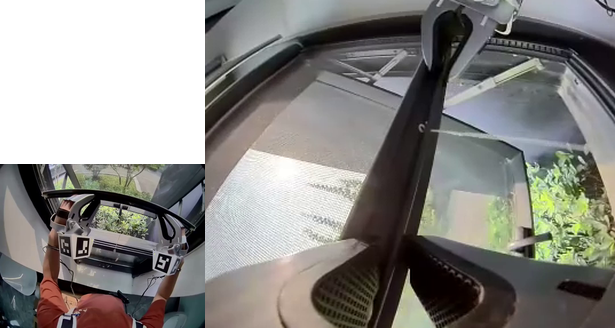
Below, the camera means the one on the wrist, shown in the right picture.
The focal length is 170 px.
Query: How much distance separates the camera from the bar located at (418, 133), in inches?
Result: Roughly 5.7 inches from the viewpoint.
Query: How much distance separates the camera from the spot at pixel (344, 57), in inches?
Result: Roughly 17.4 inches from the viewpoint.
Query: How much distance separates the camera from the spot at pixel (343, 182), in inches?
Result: Roughly 14.8 inches from the viewpoint.
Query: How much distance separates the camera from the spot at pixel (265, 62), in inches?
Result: Roughly 13.6 inches from the viewpoint.
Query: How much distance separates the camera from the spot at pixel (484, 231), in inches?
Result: Roughly 16.9 inches from the viewpoint.
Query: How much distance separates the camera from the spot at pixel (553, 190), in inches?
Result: Roughly 20.5 inches from the viewpoint.
